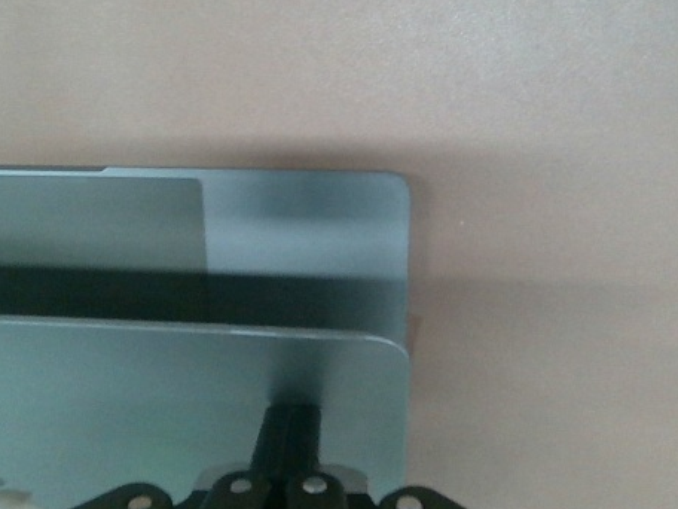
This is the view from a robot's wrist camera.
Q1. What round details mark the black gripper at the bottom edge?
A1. It is dotted with round, silvery screw heads or pins.

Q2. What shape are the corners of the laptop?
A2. The laptop's corners are rounded.

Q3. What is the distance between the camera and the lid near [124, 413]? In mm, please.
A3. 171 millimetres

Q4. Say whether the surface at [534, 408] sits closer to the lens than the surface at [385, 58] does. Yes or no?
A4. no

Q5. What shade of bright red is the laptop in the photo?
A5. The laptop isn't red; it is a metallic grey.

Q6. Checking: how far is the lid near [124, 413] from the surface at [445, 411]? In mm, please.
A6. 143 millimetres

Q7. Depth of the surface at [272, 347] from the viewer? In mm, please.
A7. 157 millimetres

